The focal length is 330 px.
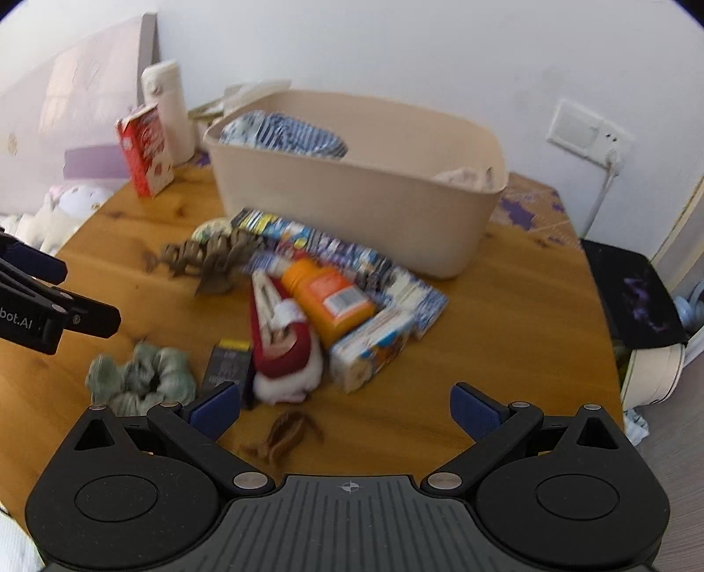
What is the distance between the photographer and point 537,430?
0.076 m

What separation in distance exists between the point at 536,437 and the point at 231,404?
0.345 ft

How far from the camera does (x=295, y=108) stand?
0.390 m

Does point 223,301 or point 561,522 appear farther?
point 223,301

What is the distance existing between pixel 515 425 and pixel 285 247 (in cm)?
25.0

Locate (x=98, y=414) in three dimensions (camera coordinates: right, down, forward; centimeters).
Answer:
(-7.4, 3.1, 6.8)

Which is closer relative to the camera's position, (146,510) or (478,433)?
(146,510)

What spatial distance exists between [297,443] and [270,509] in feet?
0.636

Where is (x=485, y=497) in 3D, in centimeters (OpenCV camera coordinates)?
(2.4, 3.5, 5.0)

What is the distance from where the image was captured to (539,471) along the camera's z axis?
0.177 ft

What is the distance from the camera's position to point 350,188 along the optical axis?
27.3 centimetres

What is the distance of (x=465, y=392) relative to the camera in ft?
0.372

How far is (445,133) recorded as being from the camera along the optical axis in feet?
1.232

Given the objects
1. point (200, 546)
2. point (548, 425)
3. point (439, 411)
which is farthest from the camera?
point (439, 411)

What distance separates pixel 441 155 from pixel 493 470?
1.377 ft

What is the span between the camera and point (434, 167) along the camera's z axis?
0.409 m

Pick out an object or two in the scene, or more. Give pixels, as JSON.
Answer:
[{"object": "brown hair clip", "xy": [284, 436]}, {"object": "wall socket", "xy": [585, 132]}, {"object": "brown model", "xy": [211, 260]}, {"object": "beige bin", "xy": [352, 207]}, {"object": "red-white toy boat", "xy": [282, 339]}, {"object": "orange bottle", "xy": [330, 299]}]

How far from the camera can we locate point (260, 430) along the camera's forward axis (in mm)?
229
